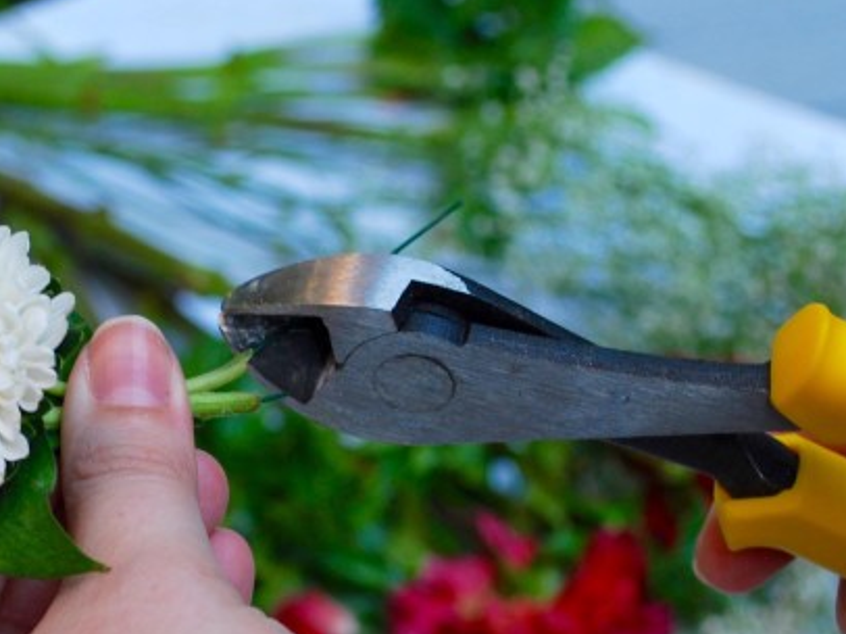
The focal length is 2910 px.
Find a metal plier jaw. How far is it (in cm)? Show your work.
Pixel: (467, 361)
Edges: (224, 318), (790, 424)
Apparent size = √((790 − 224)² + (424 − 318)²) = 576 px
Actual size ≈ 9.2 cm
Depth = focal length × actual size ÷ apparent size = 2910 × 9.2 ÷ 576 = 46.5 cm
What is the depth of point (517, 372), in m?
0.466
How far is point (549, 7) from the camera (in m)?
0.795
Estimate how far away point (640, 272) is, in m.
0.721
